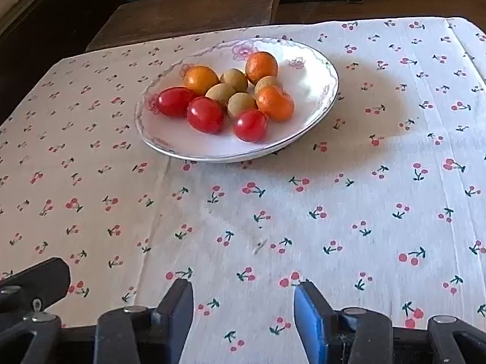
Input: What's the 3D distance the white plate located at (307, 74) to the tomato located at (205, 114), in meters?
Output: 0.110 meters
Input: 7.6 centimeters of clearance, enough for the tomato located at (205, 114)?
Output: Yep.
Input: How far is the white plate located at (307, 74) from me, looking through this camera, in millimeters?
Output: 384 millimeters.
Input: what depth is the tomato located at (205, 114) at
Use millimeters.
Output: The camera is 353 millimeters from the tomato located at (205, 114).
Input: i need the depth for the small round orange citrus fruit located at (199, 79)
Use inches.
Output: I'd estimate 15.2 inches.
